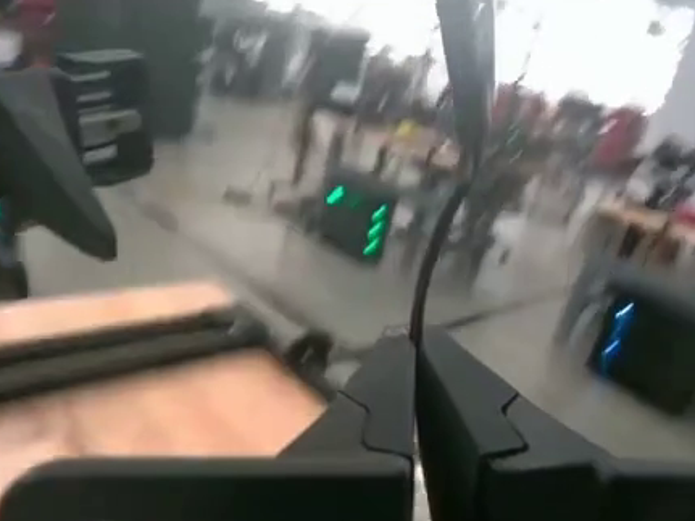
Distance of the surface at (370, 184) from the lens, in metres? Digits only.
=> 3.59
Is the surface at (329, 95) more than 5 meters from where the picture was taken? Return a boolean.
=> false
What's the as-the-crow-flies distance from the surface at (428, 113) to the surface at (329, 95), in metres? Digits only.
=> 0.78
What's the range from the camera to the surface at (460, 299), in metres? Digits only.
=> 3.45
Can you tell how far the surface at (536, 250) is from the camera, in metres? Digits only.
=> 4.18
